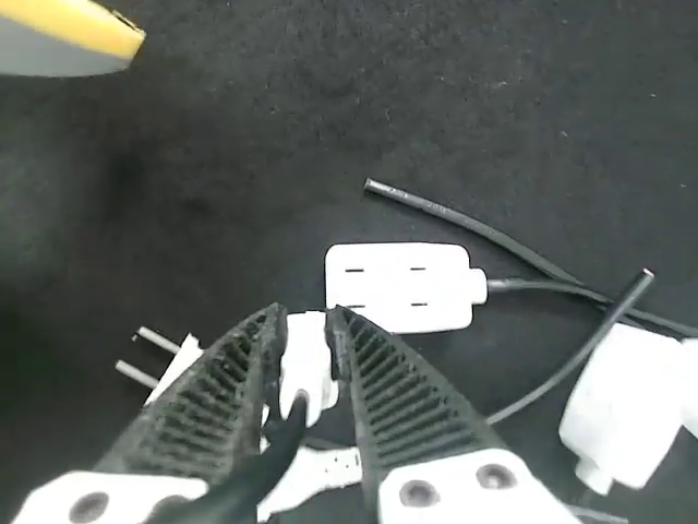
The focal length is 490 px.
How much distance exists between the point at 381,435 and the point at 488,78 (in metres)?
0.16

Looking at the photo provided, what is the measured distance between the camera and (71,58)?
120 mm

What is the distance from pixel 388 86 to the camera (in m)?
0.19

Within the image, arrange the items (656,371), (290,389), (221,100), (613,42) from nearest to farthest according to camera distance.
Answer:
(290,389), (656,371), (221,100), (613,42)

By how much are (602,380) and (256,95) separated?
0.16 metres

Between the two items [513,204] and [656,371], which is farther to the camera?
[513,204]

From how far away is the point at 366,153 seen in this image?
0.626 ft

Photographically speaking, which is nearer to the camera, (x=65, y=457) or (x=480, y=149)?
(x=65, y=457)

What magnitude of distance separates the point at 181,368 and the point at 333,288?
59 millimetres

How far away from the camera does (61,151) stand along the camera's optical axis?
0.18 m

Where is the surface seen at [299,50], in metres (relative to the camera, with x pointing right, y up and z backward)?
(-0.017, 0.078, -0.192)

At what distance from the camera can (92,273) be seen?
6.93 inches

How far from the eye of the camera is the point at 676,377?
0.17 metres

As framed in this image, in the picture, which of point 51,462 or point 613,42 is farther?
point 613,42

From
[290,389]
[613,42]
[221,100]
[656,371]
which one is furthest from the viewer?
[613,42]

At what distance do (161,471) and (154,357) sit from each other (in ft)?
0.34

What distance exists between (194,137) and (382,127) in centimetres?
7.1

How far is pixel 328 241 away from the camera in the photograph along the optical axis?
0.611 ft

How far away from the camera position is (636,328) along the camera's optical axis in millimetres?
176

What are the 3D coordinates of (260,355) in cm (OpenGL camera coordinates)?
(-1.9, -2.3, -11.2)

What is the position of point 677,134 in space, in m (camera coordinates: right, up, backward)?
(0.139, 0.050, -0.206)

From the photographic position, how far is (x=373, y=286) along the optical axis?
16.9 centimetres

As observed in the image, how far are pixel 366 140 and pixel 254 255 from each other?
0.06m
